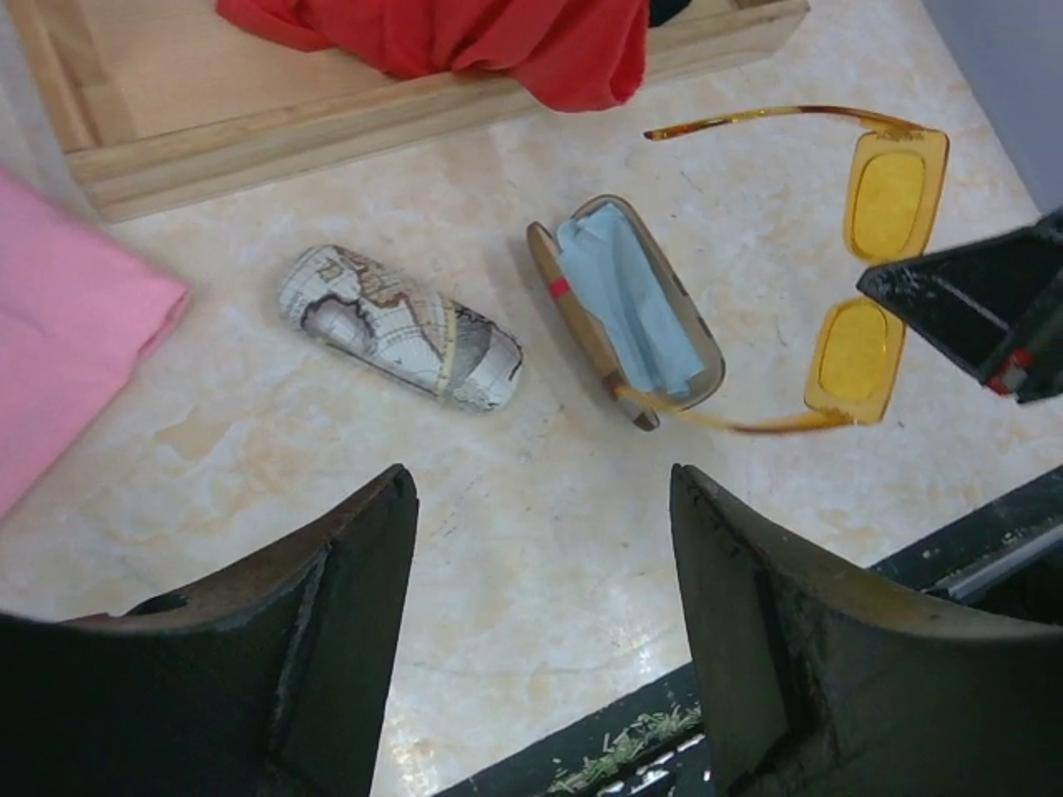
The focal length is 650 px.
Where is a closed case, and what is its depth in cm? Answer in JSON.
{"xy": [399, 324], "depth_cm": 39.1}
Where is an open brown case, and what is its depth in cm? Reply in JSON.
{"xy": [623, 308], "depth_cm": 45.6}
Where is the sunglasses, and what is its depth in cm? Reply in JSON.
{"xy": [894, 196], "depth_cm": 30.6}
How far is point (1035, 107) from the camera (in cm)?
67.3
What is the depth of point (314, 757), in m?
0.09
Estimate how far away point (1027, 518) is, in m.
0.53
